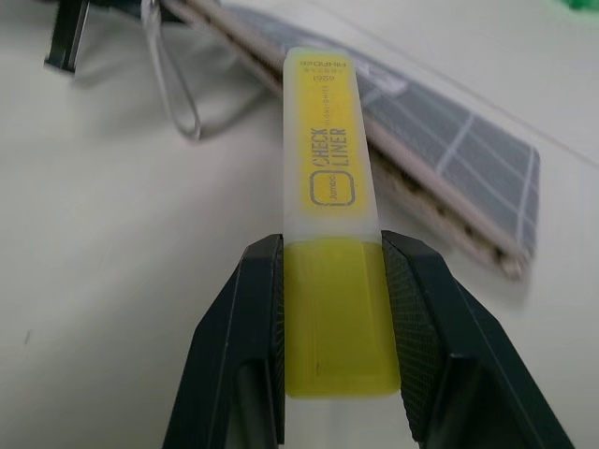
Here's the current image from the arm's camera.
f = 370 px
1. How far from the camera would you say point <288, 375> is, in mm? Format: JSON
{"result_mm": 75}
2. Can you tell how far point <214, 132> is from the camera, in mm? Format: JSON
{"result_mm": 206}
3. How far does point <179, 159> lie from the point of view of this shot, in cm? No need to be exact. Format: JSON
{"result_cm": 19}
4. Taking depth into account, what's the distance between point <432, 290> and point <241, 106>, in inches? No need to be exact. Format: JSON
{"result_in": 7}
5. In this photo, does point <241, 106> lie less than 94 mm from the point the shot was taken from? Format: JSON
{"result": false}
